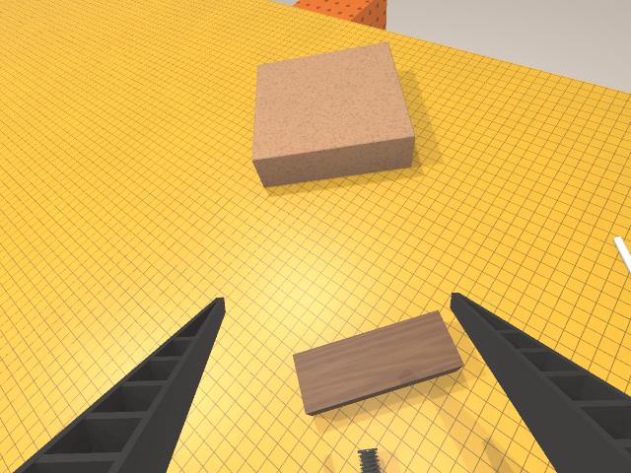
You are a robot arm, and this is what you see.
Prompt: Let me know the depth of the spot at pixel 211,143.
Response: Roughly 360 mm from the viewpoint.

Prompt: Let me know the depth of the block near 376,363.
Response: Roughly 203 mm from the viewpoint.

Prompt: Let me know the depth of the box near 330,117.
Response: Roughly 296 mm from the viewpoint.

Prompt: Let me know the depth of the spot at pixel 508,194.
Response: Roughly 275 mm from the viewpoint.

